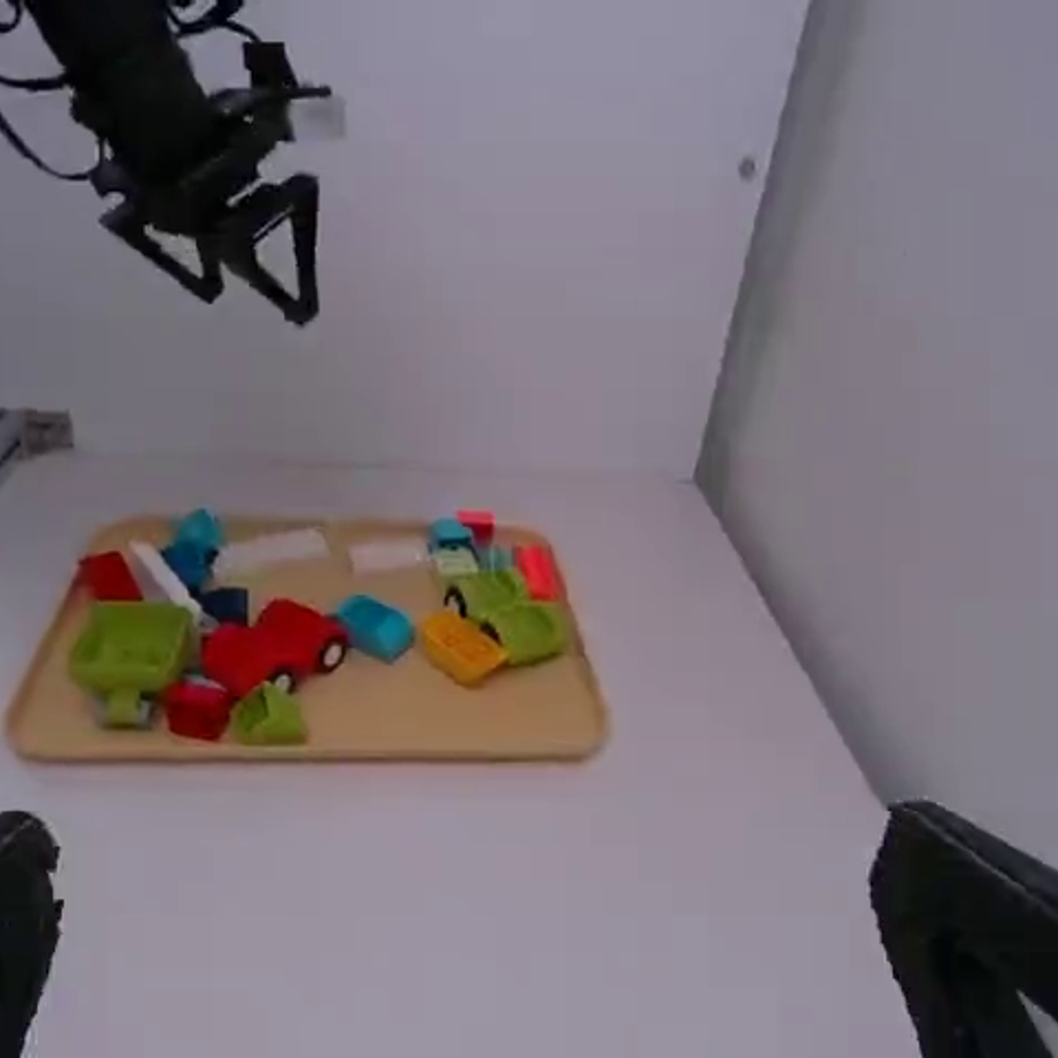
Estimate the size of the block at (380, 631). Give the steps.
Physical size ≈ 5.8 cm
Edge pixels: (337, 610), (408, 645)
Size in pixels = √((408 - 337)² + (645 - 610)²) = 79 px
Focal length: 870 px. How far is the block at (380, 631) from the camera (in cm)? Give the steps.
Depth = focal length · physical size / size in pixels = 870 · 5.8 / 79 = 63.9 cm
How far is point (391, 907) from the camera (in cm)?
45.3
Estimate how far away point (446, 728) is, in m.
0.565
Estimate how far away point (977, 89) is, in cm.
52.4
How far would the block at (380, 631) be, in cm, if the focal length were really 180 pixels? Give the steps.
Depth = focal length · physical size / size in pixels = 180 · 5.8 / 79 = 13.2 cm
